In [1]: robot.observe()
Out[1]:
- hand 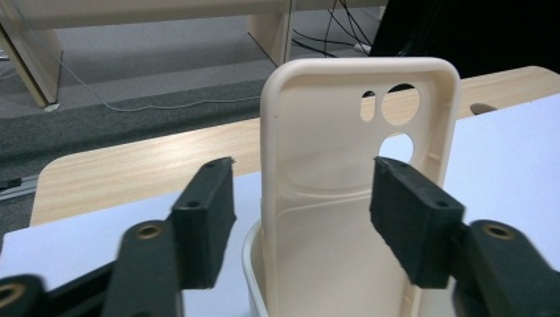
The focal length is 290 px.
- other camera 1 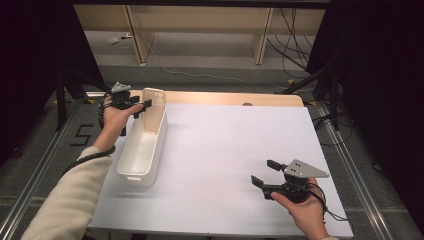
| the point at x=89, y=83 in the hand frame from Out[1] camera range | 113.7 cm |
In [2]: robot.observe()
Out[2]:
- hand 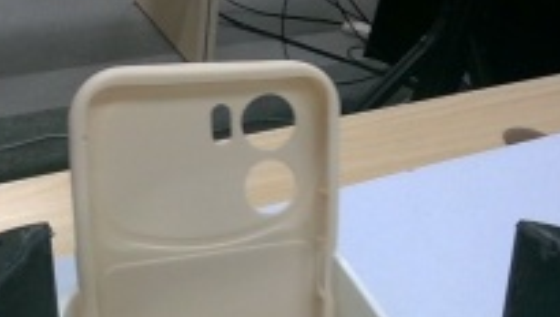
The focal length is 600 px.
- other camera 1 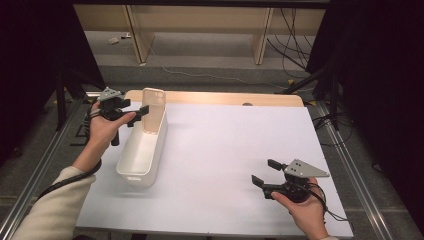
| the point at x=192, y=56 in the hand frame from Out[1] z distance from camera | 126.0 cm |
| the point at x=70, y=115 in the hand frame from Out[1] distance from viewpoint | 106.0 cm |
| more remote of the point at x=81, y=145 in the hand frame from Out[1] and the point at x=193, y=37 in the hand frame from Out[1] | the point at x=193, y=37 in the hand frame from Out[1] |
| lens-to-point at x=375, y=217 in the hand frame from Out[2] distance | 33.9 cm |
